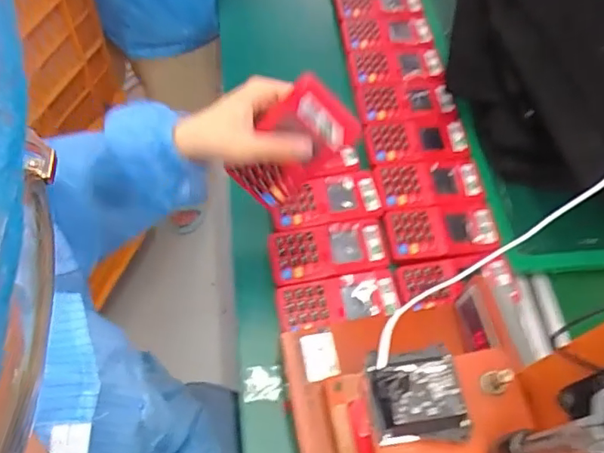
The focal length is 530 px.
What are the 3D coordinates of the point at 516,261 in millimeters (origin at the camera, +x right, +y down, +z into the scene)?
(230, 38, 566)

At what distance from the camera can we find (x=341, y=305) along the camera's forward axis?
534 millimetres

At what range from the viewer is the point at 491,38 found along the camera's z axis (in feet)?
1.926

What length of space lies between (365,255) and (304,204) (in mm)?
89

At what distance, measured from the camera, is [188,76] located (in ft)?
3.238

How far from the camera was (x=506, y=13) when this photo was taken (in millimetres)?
587

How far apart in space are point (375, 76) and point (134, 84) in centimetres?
55.5

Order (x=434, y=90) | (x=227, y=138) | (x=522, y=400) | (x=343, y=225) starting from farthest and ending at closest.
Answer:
1. (x=434, y=90)
2. (x=343, y=225)
3. (x=227, y=138)
4. (x=522, y=400)

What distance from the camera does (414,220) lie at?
1.926ft

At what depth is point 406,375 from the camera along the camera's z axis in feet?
1.081

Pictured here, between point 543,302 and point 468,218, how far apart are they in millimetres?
127

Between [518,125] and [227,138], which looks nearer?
[227,138]

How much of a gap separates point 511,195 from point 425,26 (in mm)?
274

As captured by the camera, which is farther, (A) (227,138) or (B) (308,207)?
(B) (308,207)

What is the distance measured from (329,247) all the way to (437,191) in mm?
145

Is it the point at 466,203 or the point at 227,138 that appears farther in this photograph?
the point at 466,203

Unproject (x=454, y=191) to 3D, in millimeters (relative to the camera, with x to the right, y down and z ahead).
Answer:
(175, -40, 602)

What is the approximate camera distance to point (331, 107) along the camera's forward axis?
0.389m

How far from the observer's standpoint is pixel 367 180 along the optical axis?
1.961 ft

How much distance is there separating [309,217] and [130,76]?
628 mm

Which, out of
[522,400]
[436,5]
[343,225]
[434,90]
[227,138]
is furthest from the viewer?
[436,5]

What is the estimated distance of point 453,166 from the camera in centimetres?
61.4

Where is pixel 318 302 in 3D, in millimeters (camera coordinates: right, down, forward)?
(16, 76, 530)
